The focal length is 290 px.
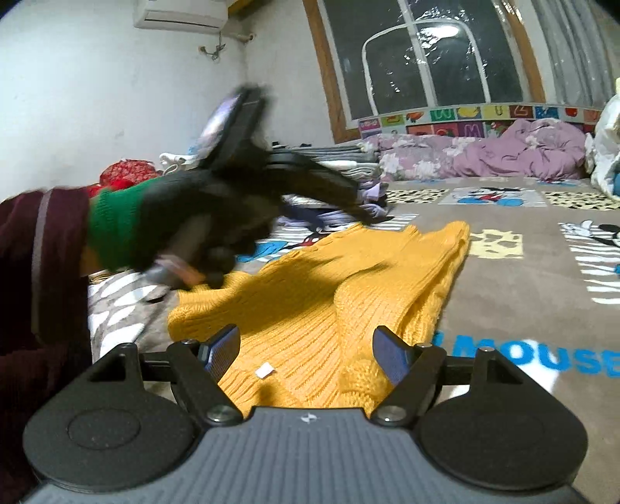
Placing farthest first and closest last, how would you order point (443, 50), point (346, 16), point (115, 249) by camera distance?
point (346, 16)
point (443, 50)
point (115, 249)

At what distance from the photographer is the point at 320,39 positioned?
5.853 ft

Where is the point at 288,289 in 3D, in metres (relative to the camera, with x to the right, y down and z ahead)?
(-0.018, 0.029, 0.299)

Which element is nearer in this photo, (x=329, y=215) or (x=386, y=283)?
(x=386, y=283)

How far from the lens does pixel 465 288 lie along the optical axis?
27.0 centimetres

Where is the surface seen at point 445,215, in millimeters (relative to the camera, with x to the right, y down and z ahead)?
(297, -98, 564)

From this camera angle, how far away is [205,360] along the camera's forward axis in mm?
93

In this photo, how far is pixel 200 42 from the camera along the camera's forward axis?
1.820 metres

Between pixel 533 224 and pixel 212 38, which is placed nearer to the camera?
pixel 533 224

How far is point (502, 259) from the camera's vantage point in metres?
0.310

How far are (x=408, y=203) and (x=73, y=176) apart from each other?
70.97 inches

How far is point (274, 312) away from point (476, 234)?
35.8 cm

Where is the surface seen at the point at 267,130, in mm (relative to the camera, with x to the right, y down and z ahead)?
(-359, -1196, 2421)

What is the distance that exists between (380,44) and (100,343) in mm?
2210

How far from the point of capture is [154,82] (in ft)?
5.232

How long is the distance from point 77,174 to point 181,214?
1.749 metres

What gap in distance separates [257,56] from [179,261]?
9.021ft

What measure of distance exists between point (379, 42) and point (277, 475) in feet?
7.384

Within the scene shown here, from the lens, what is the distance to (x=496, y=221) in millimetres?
469

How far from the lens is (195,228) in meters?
0.219

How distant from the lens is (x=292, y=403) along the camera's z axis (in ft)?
0.513

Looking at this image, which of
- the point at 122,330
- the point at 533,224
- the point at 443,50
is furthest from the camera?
the point at 443,50
